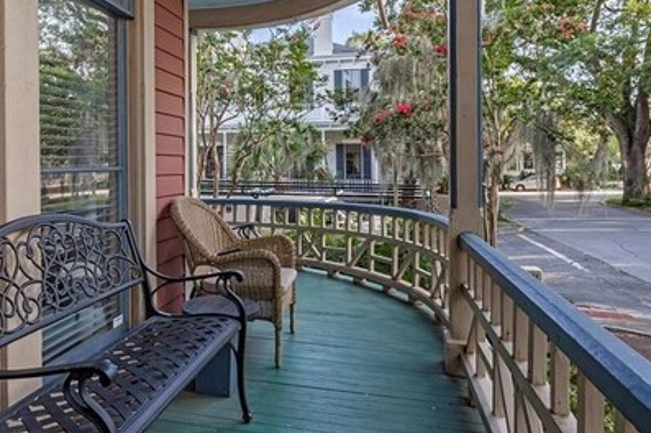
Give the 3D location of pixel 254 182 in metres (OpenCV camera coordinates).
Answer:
(-1.92, -0.93, 13.56)

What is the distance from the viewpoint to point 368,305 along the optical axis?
4273 mm

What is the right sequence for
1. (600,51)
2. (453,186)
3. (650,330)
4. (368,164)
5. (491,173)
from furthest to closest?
(368,164) → (600,51) → (491,173) → (650,330) → (453,186)

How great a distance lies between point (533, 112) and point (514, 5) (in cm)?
141

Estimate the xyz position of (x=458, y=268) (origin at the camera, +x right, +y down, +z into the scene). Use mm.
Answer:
(700, 266, 2891)

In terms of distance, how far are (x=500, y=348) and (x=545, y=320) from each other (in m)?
0.69

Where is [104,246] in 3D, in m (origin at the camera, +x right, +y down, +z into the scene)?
(-0.97, 0.13, 2.17)

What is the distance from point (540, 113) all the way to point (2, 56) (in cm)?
564

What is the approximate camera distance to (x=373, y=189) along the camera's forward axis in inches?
581

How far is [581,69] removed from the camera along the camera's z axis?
10.8 m

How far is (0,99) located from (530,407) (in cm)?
202

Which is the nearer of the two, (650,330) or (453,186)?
(453,186)

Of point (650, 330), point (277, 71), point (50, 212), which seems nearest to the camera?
point (50, 212)

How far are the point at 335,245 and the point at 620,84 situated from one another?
8498mm

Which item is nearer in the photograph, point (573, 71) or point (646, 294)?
point (646, 294)

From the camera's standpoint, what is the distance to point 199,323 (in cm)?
216

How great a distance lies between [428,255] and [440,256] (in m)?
0.25

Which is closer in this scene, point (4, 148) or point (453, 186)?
point (4, 148)

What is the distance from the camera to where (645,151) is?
1523cm

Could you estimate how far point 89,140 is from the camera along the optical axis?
227 centimetres

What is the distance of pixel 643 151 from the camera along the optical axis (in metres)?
15.1

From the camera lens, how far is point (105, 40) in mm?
2380

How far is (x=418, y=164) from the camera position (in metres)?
6.69
